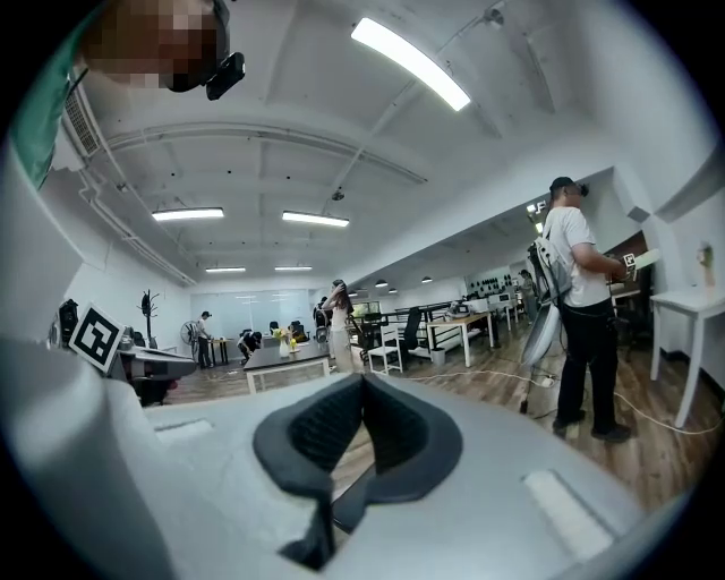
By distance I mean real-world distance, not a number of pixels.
The Euclidean distance from the point at column 222, row 322 to the point at column 331, row 210 measures 5.0 m.
In this photo, of the point at column 222, row 322 and the point at column 330, row 210, the more distant one is the point at column 222, row 322.
The range from the camera to the point at column 228, row 170 is 2.1 m.
The distance from the camera to the point at column 229, row 341 minus the distance to the point at column 382, row 367 comes out to 1.5 m.
The z-distance from the camera to the point at column 331, row 210 is 3.9 m.
Measured from the camera, the point at column 237, row 221 is 3.6 m away.
